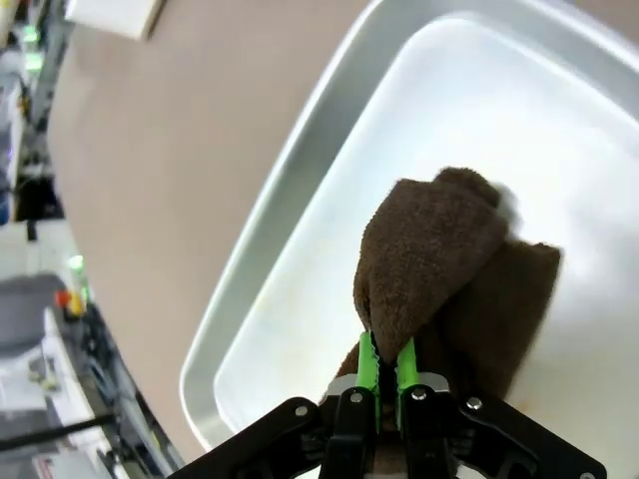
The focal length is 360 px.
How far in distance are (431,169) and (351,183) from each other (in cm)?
4.5

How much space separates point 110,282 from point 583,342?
0.475 metres

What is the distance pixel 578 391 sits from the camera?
0.413ft

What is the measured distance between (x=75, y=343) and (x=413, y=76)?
3.488 ft

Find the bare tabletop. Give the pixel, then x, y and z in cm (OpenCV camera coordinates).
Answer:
(181, 150), at (-11.2, -8.5, 28.7)

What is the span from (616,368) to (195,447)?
36.4 cm

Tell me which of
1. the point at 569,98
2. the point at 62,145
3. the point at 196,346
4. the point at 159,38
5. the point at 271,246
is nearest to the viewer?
the point at 569,98

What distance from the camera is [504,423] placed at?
79 mm

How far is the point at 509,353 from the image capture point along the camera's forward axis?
0.430 feet

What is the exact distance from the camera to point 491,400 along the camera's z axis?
0.288ft

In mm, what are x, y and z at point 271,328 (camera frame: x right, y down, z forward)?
(-29, 52, 239)

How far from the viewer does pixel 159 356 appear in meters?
0.345

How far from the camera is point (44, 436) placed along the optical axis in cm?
44.6

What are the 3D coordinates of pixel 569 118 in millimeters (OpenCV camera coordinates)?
(109, -57, 122)

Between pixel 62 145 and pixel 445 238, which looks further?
pixel 62 145

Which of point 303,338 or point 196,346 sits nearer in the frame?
point 303,338

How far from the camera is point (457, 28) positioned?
0.479ft

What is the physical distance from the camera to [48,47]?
4.244 ft
